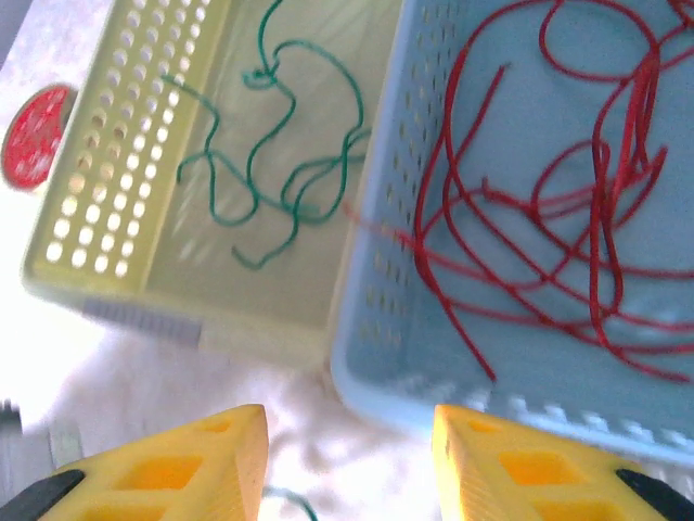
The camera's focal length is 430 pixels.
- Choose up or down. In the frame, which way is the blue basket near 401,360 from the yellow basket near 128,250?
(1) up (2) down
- 2
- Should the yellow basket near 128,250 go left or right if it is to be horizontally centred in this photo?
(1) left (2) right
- 2
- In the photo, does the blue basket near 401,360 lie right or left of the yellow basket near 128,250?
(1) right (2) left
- 1
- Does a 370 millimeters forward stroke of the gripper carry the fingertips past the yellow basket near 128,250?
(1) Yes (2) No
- 1
